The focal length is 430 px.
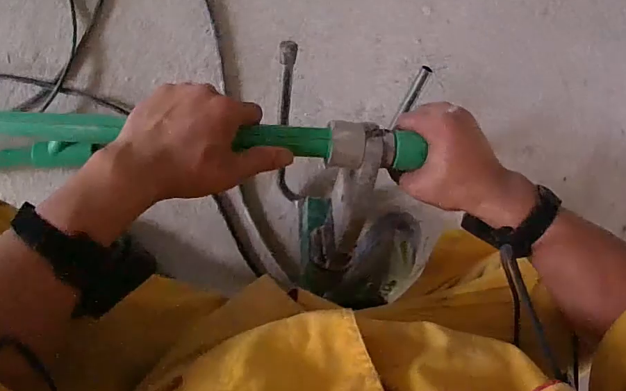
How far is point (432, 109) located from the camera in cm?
35.9

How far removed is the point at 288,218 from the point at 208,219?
114mm

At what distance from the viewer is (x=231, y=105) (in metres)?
0.320

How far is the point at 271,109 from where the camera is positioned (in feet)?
1.820

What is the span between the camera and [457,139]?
0.343m

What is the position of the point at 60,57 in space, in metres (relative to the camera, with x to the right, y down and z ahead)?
(-0.339, -0.173, 0.476)

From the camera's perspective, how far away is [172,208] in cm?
58.2

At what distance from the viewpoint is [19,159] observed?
1.628 feet

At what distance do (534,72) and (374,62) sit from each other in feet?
0.942

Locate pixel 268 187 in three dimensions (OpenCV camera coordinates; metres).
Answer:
(-0.061, -0.010, 0.587)

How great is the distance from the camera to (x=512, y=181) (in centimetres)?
34.3

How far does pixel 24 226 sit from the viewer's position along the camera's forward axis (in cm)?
26.1

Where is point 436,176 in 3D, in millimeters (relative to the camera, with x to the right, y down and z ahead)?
(102, -15, 345)

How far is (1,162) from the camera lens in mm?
495

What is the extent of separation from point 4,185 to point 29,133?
10.5 cm
